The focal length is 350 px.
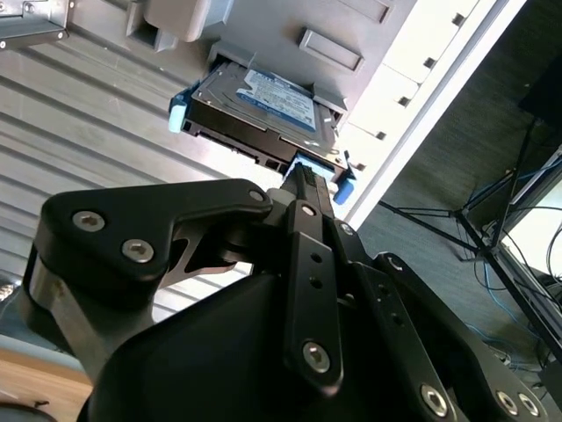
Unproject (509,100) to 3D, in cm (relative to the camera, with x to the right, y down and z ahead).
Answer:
(72.1, -34.0, 107.9)

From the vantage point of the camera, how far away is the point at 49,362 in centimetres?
81.3

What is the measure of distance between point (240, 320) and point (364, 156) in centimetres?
31.9

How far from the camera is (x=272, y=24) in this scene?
298 mm

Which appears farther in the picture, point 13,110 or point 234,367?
point 13,110

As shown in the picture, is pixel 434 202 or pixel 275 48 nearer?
pixel 275 48

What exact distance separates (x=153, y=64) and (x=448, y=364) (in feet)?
1.11

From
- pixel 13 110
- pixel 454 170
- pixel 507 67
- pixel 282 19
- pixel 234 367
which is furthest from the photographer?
pixel 454 170

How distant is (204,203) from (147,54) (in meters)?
0.28

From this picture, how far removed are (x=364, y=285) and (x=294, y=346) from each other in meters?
0.04

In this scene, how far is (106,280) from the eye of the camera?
0.07 meters

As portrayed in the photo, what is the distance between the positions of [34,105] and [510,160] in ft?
4.38

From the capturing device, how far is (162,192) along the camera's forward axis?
9.2cm

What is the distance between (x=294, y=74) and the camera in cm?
31.8

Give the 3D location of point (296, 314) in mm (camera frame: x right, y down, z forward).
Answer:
(3, 22, 71)

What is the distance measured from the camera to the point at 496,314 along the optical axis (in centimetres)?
155.5

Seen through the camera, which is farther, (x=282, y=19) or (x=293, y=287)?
(x=282, y=19)

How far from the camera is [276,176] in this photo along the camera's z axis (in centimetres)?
38.4

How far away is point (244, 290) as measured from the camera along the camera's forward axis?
0.268 feet

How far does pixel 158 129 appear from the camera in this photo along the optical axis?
36.0cm

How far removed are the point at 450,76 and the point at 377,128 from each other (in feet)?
0.26

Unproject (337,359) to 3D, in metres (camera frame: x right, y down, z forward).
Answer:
(0.011, 0.029, 0.066)

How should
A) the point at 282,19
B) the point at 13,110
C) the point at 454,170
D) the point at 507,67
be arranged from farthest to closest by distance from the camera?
the point at 454,170 → the point at 507,67 → the point at 13,110 → the point at 282,19
